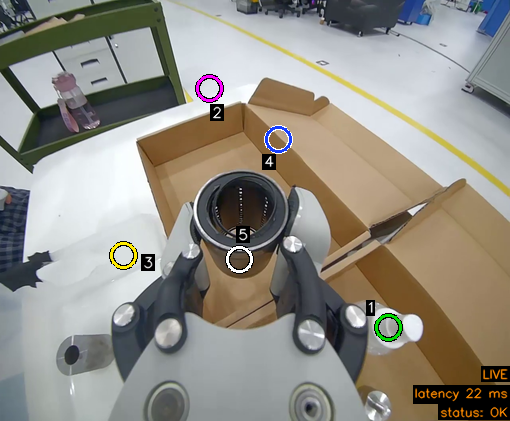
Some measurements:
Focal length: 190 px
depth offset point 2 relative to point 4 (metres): 1.388
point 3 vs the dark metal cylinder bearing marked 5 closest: dark metal cylinder bearing marked 5
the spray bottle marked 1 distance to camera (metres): 0.117
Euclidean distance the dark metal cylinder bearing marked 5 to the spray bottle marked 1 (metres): 0.112
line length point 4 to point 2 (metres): 1.720
